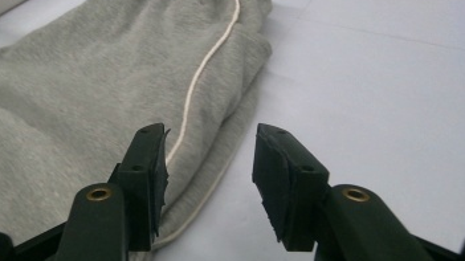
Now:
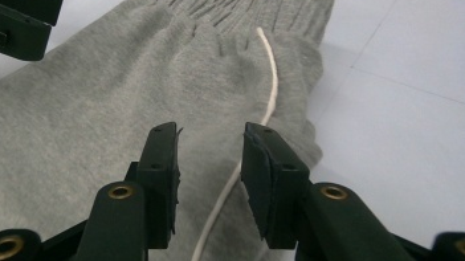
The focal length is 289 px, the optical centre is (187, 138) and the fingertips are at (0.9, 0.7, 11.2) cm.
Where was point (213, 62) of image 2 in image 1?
[196, 5]
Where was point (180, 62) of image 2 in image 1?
[172, 10]
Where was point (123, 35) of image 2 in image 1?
out of view
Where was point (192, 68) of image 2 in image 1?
[180, 12]
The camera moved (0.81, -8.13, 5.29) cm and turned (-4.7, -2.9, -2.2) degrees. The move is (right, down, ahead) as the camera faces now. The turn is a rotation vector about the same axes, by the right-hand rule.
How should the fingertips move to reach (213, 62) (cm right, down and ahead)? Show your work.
Same point in image 1: (196, 5)
Lens distortion: small
Without the rotation = (196, 5) rotated by (4.7, 2.9, 2.2) degrees = (217, -25)
Parallax in y = -25 − 62 = -87 px
Pixels from centre = -25 − 138 = -163 px
Depth = (focal length × move down − pixels from centre × move ahead) ÷ parallax = (289 × (-8.13) − (-163) × 5.29) ÷ (-87) = (-2349.57 − (-862.27)) ÷ (-87) = -1487.3 ÷ (-87) = 17.1 cm
Right of the camera = (x − centre x) × depth ÷ focal length = (213 − 187) × 17.1 ÷ 289 = 1.5 cm
Down from the camera = (y − centre y) × depth ÷ focal length = (62 − 138) × 17.1 ÷ 289 = -4.5 cm
Offset = (right, down, depth) − fingertips = (1.5, -4.5, 17.1) − (0.9, 0.7, 11.2) = (0.6, -5.2, 5.9) cm
Between the fingers? no
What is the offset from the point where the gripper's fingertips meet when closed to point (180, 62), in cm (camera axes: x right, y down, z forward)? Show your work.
Same point in image 1: (172, 10)
Lens distortion: small
Without the rotation = (172, 10) rotated by (4.7, 2.9, 2.2) degrees = (192, -20)
Parallax in y = -20 − 62 = -82 px
Pixels from centre = -20 − 138 = -158 px
Depth = (focal length × move down − pixels from centre × move ahead) ÷ parallax = (289 × (-8.13) − (-158) × 5.29) ÷ (-82) = (-2349.57 − (-835.82)) ÷ (-82) = -1513.75 ÷ (-82) = 18.5 cm
Right of the camera = (x − centre x) × depth ÷ focal length = (180 − 187) × 18.5 ÷ 289 = -0.4 cm
Down from the camera = (y − centre y) × depth ÷ focal length = (62 − 138) × 18.5 ÷ 289 = -4.9 cm
Offset = (right, down, depth) − fingertips = (-0.4, -4.9, 18.5) − (0.9, 0.7, 11.2) = (-1.3, -5.6, 7.3) cm
Between the fingers? no
